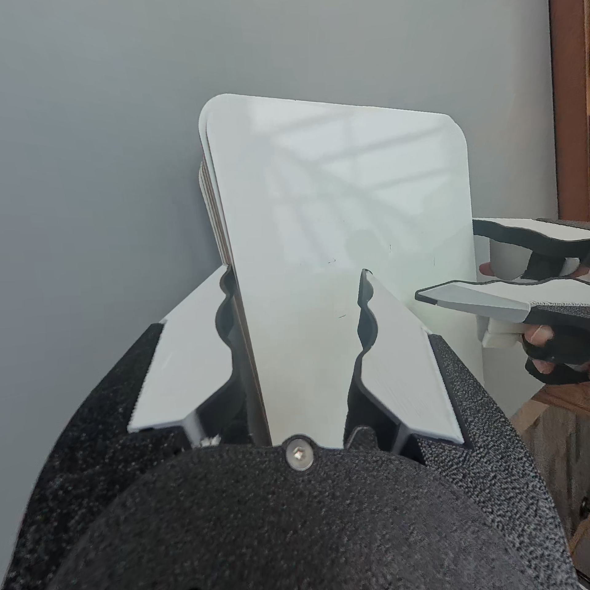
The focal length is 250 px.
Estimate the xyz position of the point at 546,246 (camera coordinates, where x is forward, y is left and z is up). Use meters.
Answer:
(0.200, -0.204, 0.039)

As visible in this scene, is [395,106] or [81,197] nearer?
[81,197]

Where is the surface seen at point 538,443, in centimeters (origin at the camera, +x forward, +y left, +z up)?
(219.2, -215.9, -131.3)

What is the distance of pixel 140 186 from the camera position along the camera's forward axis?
145mm

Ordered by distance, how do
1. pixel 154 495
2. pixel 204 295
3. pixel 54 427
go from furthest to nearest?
pixel 54 427 > pixel 204 295 > pixel 154 495

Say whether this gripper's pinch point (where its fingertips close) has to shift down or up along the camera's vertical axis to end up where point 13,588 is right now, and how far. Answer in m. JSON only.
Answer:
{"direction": "down", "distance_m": 0.061}

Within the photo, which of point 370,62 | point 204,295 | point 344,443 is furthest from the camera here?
point 370,62

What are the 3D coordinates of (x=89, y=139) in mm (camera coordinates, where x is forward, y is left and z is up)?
(133, 110, 84)

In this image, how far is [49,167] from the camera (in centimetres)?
12.6

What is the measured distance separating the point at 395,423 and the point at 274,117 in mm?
164

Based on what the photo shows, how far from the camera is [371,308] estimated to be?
10.2 cm

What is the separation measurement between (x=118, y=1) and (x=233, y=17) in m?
0.066

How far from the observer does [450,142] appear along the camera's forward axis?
21.9 centimetres

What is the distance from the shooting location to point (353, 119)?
17.1cm

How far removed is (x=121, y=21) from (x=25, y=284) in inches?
5.96

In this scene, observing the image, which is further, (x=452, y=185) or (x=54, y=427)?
(x=452, y=185)

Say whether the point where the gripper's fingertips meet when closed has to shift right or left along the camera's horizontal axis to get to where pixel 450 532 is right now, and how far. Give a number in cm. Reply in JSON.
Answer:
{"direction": "right", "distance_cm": 2.6}

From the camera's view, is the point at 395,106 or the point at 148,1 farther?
the point at 395,106

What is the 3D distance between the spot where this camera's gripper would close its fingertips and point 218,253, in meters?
0.055

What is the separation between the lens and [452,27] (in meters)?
0.259

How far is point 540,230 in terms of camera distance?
0.204m

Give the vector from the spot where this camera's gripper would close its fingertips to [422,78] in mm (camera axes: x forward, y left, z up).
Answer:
(91, -125, 198)

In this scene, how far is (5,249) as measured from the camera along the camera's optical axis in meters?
0.121

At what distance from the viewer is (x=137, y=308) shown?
0.147 meters

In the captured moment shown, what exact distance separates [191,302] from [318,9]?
24.5 centimetres

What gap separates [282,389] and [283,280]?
0.226 ft

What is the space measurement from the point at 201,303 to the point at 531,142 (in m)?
0.490
